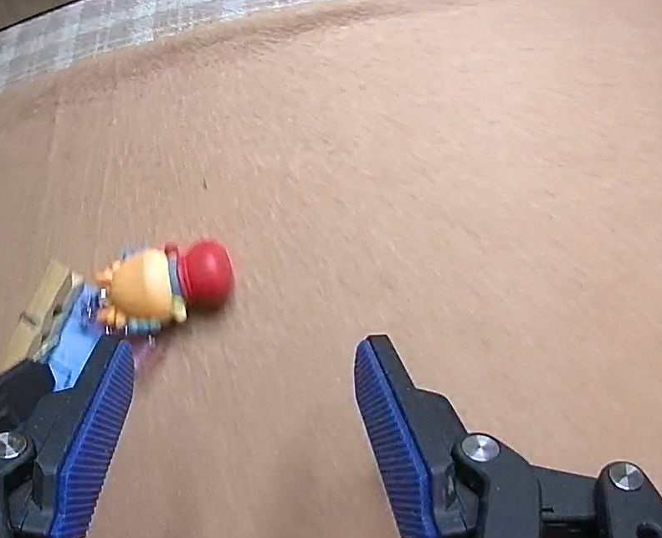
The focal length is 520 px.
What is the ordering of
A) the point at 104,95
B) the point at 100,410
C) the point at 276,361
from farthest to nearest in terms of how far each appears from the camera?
the point at 104,95, the point at 276,361, the point at 100,410

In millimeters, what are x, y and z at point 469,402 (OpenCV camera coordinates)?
(44, 42, 154)

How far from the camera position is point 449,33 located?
0.626 ft

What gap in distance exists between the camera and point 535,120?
0.175 m

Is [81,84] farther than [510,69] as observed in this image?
Yes

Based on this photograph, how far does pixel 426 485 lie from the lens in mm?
77

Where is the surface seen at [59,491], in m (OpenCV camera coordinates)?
(-0.040, 0.036, 0.067)

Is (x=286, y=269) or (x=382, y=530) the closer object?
(x=382, y=530)

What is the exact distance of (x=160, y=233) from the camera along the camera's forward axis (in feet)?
0.613

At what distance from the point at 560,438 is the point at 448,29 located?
15.7 cm

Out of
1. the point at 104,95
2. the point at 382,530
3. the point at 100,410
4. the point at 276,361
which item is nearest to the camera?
the point at 100,410

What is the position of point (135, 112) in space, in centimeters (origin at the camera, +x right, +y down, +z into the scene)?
(-8.4, -6.8, 20.5)

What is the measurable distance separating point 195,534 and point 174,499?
0.014m

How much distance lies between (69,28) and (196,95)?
11.0 cm

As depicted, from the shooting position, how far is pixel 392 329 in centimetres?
16.4

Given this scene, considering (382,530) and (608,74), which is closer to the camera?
(382,530)

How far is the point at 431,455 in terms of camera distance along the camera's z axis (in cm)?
8.2

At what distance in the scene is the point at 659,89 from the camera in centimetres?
16.9

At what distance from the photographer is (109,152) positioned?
0.202 metres

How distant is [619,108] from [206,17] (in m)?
0.188

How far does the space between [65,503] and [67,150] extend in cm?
18.5

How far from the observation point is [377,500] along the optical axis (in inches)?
5.91

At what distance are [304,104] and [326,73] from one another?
0.055 feet
